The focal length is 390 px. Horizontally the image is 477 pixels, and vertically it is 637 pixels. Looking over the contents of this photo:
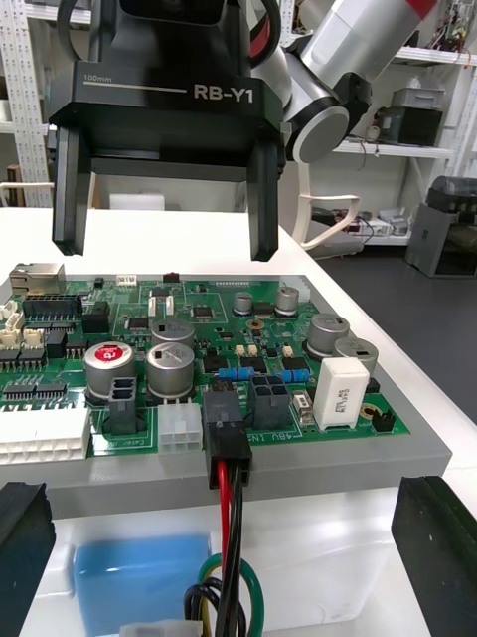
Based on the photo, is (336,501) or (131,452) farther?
(336,501)

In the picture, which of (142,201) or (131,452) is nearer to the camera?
(131,452)

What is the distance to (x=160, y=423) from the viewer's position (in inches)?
4.99

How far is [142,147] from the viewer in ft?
0.708

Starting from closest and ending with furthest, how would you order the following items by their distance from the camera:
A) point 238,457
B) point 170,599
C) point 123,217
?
point 238,457
point 170,599
point 123,217

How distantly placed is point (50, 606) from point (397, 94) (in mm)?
3462

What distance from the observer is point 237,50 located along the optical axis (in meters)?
0.193

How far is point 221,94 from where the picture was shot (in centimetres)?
18.3

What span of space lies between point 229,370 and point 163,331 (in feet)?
0.104

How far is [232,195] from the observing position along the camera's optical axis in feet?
9.269

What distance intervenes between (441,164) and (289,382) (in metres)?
3.587

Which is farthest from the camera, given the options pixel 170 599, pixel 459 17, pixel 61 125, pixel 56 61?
pixel 459 17

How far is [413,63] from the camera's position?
2770 millimetres

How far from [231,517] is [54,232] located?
147mm

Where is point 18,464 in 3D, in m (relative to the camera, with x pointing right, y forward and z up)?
(-0.067, 0.119, -0.046)

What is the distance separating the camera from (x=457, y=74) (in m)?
2.834

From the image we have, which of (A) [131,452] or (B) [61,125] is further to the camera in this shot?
(B) [61,125]

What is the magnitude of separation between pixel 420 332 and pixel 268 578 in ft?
7.856

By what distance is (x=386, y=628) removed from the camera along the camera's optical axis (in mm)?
222

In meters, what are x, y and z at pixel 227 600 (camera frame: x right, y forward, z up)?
(-0.002, 0.101, -0.074)

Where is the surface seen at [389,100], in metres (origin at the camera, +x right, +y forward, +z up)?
(1.156, 2.902, 1.630)

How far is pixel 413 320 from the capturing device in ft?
8.040

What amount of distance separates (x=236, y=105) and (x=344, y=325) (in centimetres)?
11.6
